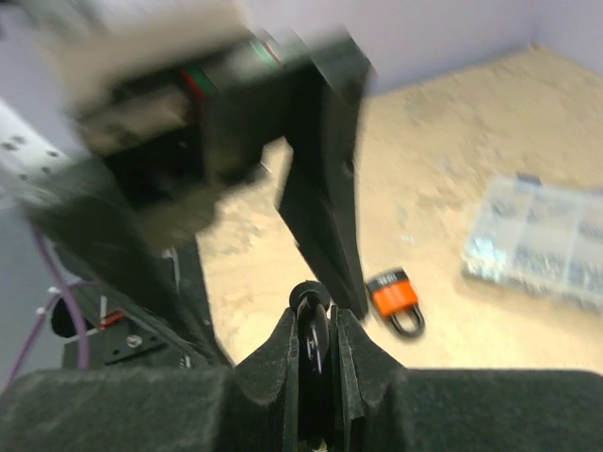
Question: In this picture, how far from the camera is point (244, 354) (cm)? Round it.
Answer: 43

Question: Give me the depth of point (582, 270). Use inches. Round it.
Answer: 15

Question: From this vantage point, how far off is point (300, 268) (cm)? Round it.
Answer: 49

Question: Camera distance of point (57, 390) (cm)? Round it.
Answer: 3

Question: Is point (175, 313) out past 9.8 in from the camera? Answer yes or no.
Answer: No

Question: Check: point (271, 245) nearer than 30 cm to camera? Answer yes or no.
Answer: No

